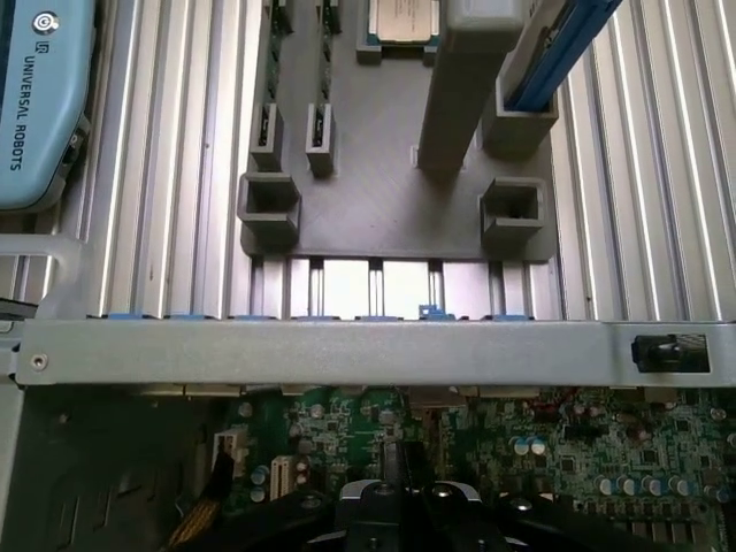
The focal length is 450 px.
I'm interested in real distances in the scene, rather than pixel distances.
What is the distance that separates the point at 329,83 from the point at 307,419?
0.739 feet

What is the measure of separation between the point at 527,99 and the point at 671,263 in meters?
0.15

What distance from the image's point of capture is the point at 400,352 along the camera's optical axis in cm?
11.7

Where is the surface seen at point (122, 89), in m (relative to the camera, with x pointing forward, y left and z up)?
(0.325, 0.177, 0.139)

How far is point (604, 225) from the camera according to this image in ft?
1.00

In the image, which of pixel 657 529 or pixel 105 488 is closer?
pixel 105 488

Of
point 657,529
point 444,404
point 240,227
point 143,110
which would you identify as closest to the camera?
point 444,404

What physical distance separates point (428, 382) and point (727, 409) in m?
0.24

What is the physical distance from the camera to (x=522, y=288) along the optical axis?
295 millimetres

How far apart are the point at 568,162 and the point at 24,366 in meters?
0.32

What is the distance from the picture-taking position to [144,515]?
18.4cm

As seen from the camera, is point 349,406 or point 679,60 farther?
point 679,60

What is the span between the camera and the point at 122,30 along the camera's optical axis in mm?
336

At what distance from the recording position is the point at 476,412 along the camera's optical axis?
259mm

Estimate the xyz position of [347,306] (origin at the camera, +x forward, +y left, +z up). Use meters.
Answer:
(0.292, 0.012, -0.016)

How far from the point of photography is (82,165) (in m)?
0.31

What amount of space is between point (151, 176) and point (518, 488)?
1.004 feet

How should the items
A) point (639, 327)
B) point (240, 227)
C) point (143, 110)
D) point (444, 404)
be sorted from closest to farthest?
point (639, 327)
point (444, 404)
point (240, 227)
point (143, 110)

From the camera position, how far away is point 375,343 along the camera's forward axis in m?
0.12

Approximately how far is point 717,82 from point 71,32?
453 millimetres

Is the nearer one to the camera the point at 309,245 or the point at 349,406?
the point at 349,406

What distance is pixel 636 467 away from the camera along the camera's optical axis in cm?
25.0

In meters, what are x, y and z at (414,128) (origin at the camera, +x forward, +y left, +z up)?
(0.314, -0.033, 0.106)
